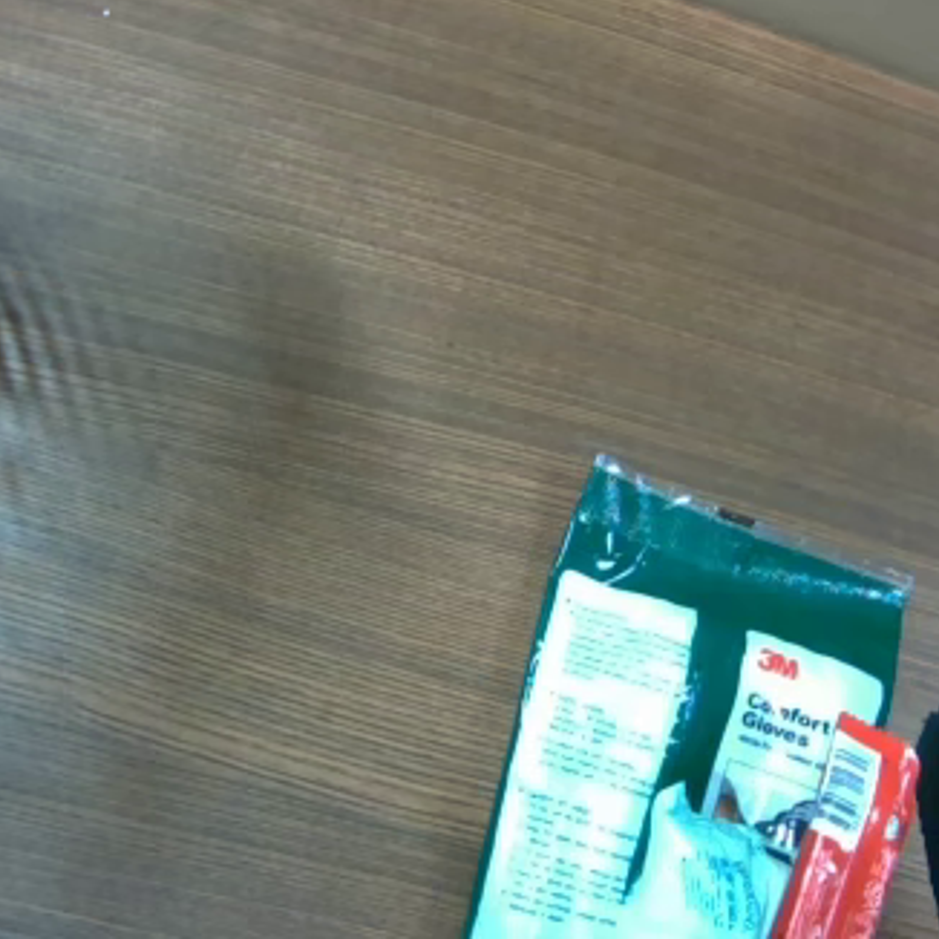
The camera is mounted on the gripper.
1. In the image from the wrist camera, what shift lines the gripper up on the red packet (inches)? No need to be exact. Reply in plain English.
The in-plane displacement between the gripper axis and the red packet amounts to 6 inches to the right and 8 inches down.
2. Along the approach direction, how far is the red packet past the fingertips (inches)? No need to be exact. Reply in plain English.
The remaining forward travel before the fingers are even with the red packet is 6 inches.
